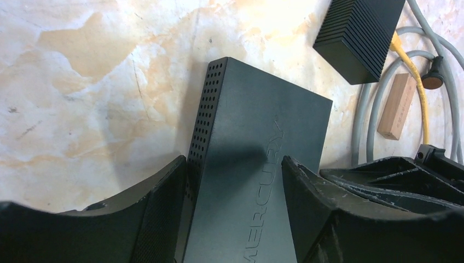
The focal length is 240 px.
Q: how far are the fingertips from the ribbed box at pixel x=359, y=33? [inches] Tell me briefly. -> 5.9 inches in a straight line.
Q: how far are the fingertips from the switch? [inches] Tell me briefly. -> 0.8 inches in a straight line.
